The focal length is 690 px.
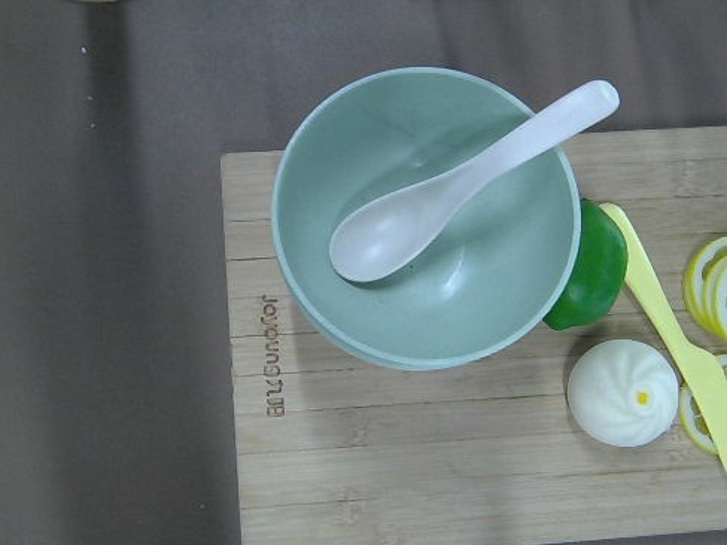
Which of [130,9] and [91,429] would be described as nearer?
[91,429]

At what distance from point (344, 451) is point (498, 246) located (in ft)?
0.48

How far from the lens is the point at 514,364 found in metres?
0.41

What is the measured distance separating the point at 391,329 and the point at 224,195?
5.47 inches

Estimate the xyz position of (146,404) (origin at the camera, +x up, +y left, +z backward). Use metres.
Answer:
(-0.077, 0.127, -0.395)

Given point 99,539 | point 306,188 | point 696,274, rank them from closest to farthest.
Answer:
1. point 306,188
2. point 99,539
3. point 696,274

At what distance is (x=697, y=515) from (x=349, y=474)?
0.21 m

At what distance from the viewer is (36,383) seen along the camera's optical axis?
1.287ft

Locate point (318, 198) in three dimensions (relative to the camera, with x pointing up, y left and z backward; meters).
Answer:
(0.036, 0.022, -0.334)

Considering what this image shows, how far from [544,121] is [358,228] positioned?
9.9cm

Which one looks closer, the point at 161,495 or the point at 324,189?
the point at 324,189

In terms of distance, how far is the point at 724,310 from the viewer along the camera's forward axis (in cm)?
40.1

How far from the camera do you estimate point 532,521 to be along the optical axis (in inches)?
15.70

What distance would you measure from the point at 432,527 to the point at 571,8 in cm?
32.9

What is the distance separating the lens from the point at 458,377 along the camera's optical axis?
0.40 metres

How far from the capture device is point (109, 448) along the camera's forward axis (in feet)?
1.28

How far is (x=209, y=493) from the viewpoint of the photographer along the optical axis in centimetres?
39.2

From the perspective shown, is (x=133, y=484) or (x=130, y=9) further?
(x=130, y=9)

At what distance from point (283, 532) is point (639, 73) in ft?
1.16

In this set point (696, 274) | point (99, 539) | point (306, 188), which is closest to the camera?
point (306, 188)

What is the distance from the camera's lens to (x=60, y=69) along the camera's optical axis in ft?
1.35

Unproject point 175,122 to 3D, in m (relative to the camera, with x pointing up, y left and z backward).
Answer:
(0.090, 0.114, -0.415)

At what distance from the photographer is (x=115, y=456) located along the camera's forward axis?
0.39 metres
